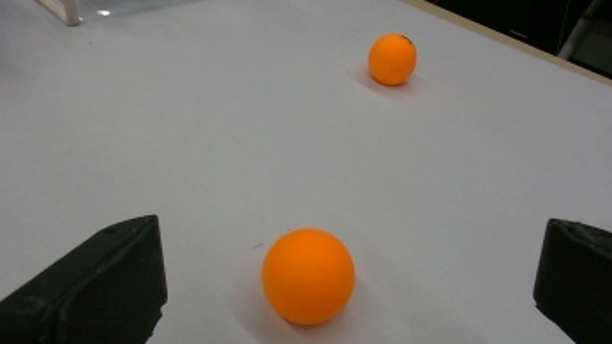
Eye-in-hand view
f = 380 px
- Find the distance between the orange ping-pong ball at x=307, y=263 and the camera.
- Estimated at 147 millimeters.
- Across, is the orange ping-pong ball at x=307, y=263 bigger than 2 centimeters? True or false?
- true
